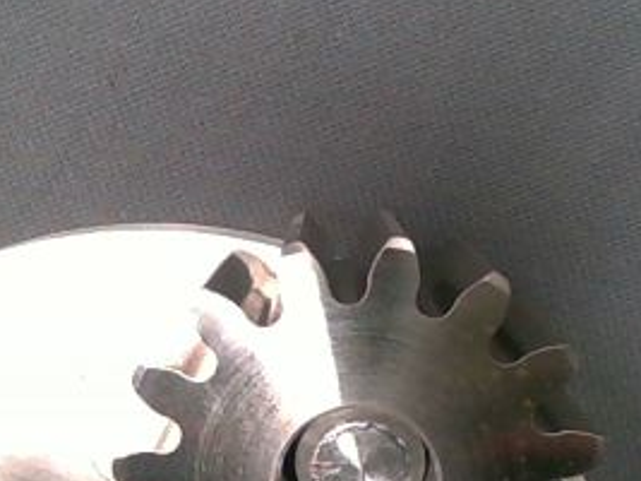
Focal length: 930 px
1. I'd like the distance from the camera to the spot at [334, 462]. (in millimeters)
97 mm.
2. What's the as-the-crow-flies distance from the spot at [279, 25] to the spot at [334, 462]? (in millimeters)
59 mm.
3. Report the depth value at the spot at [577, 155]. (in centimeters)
12.7 cm.
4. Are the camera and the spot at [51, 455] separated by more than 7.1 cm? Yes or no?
Yes.
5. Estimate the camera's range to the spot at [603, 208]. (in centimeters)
12.8 cm.
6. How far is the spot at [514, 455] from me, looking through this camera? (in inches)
3.6 in.
